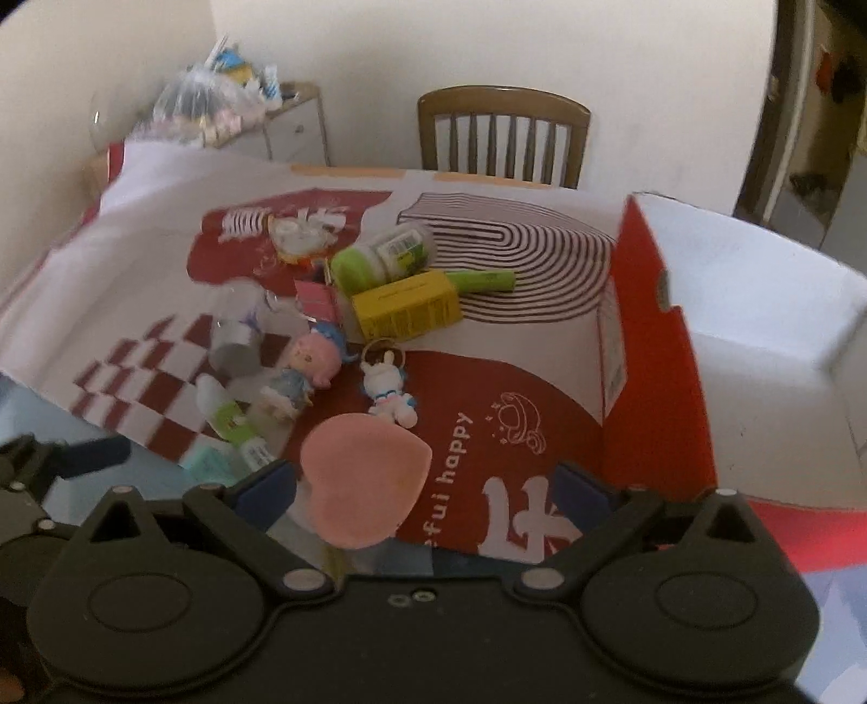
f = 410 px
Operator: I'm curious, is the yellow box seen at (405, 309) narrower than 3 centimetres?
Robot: no
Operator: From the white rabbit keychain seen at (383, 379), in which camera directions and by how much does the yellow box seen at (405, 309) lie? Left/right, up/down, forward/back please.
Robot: 1.2 centimetres to the right, then 4.7 centimetres up, then 2.3 centimetres forward
